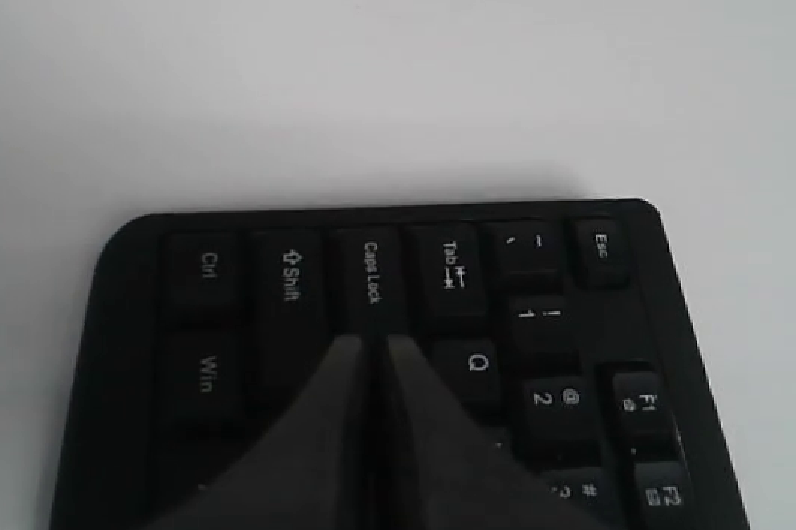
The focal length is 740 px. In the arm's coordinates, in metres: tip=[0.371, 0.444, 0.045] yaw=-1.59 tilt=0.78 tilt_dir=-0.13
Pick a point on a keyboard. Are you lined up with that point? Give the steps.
Keyboard: at (546, 310)
Spot straight below the gripper: (338, 464)
Gap right in the image ≈ 0.045 m
Gap up in the image ≈ 0.033 m
Image right, in the arm's axes = (cos(yaw), sin(yaw)) = (cos(-1.59), sin(-1.59)) = (-0.019, -1.000)
Image up, in the arm's axes = (-sin(yaw), cos(yaw)) = (1.000, -0.019)
Move = gap right · image right + gap up · image up = 0.045 · (-0.019, -1.000) + 0.033 · (1.000, -0.019) = (0.032, -0.046) m
New position = tip + move = (0.371, 0.444) + (0.032, -0.046) = (0.403, 0.398) m
Distance to move = √(0.032² + (-0.046)²) = 0.056 m
Lined up (within 0.02 m)? 0.056 ≥ 0.02, so no
